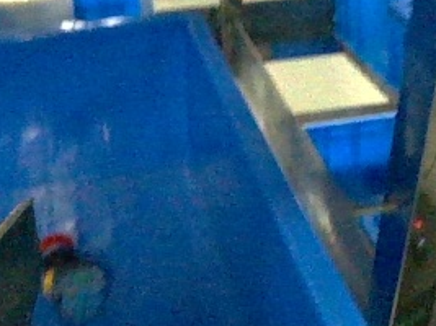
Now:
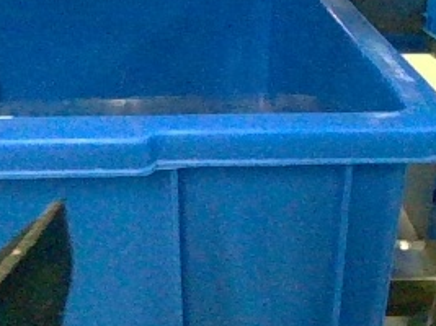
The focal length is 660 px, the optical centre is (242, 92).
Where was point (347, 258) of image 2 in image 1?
out of view
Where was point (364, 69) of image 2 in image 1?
[298, 275]
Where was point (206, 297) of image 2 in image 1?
out of view
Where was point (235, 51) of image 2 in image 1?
[155, 124]
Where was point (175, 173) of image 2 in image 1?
out of view
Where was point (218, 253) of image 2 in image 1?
out of view
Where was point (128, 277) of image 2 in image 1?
out of view
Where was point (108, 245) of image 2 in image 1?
out of view
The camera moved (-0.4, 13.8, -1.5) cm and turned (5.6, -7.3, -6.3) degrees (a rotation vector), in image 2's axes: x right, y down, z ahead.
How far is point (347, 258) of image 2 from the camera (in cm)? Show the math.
Same point in image 1: out of view, so can't triangulate
Depth by eye ≈ 27.0 cm
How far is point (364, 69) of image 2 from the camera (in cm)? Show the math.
Same point in image 1: (298, 275)
Lens distortion: small
Without the rotation = (298, 275) rotated by (-5.6, 7.3, 6.3) degrees = (362, 361)
Shift in y = 361 − 69 = 292 px
Pixels from centre = 361 − 92 = 269 px
Depth = (focal length × move down − pixels from centre × move ahead) / shift = (660 × 13.8 − 269 × (-1.5)) / 292 = (9108 − (-403.5)) / 292 = 9511.5 / 292 = 32.6 cm
